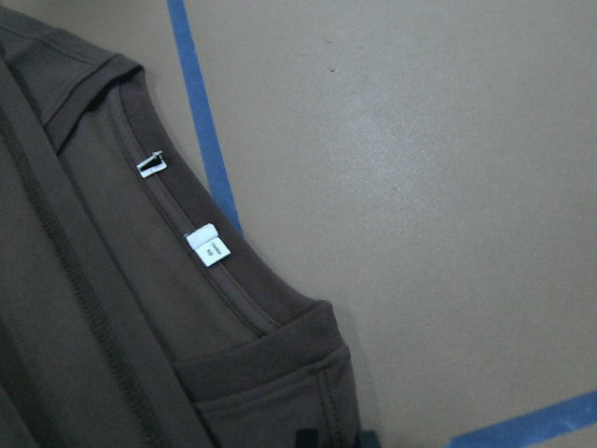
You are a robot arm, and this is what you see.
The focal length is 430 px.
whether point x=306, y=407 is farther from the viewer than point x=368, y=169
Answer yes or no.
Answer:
No
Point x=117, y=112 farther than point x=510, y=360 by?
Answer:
Approximately 0.069 meters
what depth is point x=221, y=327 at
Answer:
Approximately 0.183 meters
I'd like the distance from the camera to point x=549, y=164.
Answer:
Approximately 0.201 meters
